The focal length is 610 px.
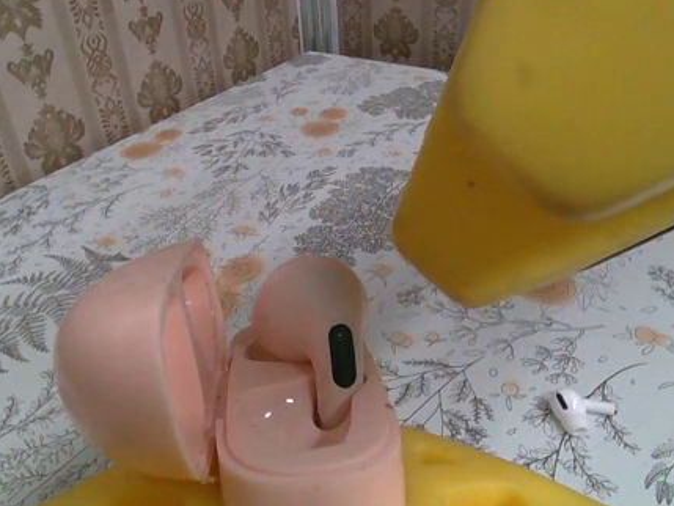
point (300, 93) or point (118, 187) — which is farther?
point (300, 93)

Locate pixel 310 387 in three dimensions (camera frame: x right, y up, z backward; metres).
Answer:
(-0.003, -0.016, -0.074)

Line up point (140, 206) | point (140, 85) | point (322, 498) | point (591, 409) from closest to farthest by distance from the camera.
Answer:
point (322, 498), point (591, 409), point (140, 206), point (140, 85)

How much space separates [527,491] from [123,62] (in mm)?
645

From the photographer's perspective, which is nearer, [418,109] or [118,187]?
[118,187]

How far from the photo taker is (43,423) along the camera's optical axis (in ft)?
1.06

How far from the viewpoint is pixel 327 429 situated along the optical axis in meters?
0.07

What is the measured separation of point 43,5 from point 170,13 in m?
0.15

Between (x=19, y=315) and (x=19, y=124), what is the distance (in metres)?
0.23

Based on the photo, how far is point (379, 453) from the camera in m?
0.06

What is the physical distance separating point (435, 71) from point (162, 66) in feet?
1.07

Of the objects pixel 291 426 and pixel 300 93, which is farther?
pixel 300 93

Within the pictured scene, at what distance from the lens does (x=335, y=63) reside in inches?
31.31

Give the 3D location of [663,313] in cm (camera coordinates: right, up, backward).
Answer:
(19.5, -3.6, -37.7)

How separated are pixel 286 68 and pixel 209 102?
13.9cm

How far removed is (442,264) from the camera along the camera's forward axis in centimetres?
6.9

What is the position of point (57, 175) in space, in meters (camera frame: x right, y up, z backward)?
(-0.267, 0.074, -0.567)

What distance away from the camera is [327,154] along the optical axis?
575mm

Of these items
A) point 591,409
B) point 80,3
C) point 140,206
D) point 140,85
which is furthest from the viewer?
point 140,85

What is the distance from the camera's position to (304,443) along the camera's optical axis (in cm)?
6.8

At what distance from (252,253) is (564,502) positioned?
0.39m

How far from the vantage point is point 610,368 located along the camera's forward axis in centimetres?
34.1

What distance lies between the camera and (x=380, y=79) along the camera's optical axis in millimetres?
740
